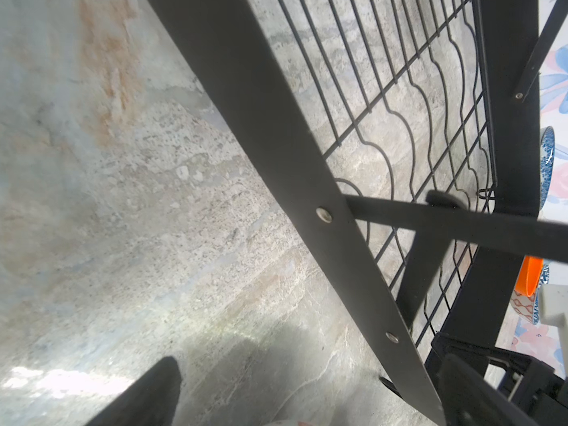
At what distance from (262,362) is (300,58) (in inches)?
7.15

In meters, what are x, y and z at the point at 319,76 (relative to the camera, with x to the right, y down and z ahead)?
(0.024, -0.082, 0.174)

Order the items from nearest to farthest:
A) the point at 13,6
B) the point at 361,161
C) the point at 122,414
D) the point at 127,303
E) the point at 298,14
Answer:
the point at 122,414 < the point at 13,6 < the point at 127,303 < the point at 298,14 < the point at 361,161

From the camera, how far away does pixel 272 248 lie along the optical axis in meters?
0.17

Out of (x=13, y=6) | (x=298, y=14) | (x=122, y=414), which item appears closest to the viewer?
(x=122, y=414)

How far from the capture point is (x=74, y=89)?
0.11 metres

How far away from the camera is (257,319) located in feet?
0.56

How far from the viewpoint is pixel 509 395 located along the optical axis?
0.20m

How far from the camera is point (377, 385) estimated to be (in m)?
0.27

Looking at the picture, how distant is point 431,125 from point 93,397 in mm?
309

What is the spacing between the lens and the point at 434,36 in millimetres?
233

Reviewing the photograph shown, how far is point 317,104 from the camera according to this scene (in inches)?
6.97

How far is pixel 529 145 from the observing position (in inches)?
11.10

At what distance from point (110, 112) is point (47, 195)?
0.123ft

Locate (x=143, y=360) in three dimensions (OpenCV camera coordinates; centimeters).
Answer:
(-6.7, 6.7, 13.7)

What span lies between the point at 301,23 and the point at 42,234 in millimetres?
161

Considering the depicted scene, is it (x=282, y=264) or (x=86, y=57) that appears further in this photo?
(x=282, y=264)

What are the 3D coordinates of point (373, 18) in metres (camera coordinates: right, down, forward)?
(0.067, -0.134, 0.194)

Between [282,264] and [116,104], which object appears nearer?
[116,104]

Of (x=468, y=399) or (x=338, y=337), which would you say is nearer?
(x=468, y=399)

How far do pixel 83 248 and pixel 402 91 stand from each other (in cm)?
24.0

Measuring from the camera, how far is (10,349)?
0.11 m
